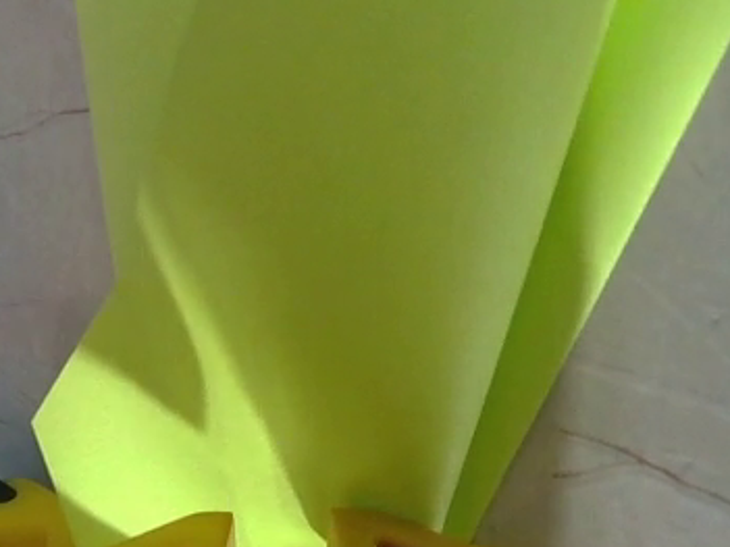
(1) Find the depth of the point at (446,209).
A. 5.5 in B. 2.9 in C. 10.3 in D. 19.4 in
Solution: B
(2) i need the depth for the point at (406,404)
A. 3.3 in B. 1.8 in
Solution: A
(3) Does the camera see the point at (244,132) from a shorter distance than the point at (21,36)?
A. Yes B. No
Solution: A
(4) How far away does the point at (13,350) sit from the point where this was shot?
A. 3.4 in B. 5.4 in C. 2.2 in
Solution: B
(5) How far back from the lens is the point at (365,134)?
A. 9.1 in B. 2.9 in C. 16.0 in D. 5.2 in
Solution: B
